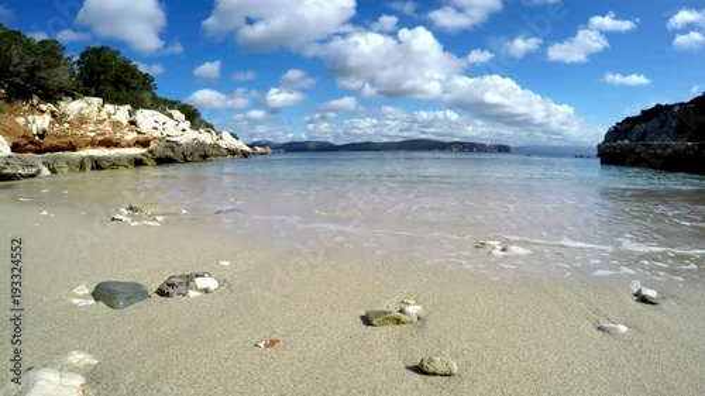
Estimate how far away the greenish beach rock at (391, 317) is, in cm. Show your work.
Endpoints: (364, 318), (412, 318)
Real size: about 37.3 cm
Size in the image = 412 - 364 = 48 px
Focal length: about 420 px
Distance = focal length * real size / size in the image = 420 * 37.3 / 48 = 326.4 cm
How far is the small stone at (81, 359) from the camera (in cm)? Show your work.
Endpoints: (65, 355), (97, 363)
Real size: about 20.6 cm
Size in the image = sqrt((97 - 65)^2 + (363 - 355)^2) = 33 px
Distance = focal length * real size / size in the image = 420 * 20.6 / 33 = 262.2 cm
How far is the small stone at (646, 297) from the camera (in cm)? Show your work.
Endpoints: (633, 293), (659, 300)
Real size: about 24.6 cm
Size in the image = sqrt((659 - 633)^2 + (300 - 293)^2) = 27 px
Distance = focal length * real size / size in the image = 420 * 24.6 / 27 = 382.7 cm
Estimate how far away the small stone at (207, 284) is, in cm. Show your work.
Endpoints: (194, 284), (219, 284)
Real size: about 23.8 cm
Size in the image = 219 - 194 = 25 px
Distance = focal length * real size / size in the image = 420 * 23.8 / 25 = 399.8 cm
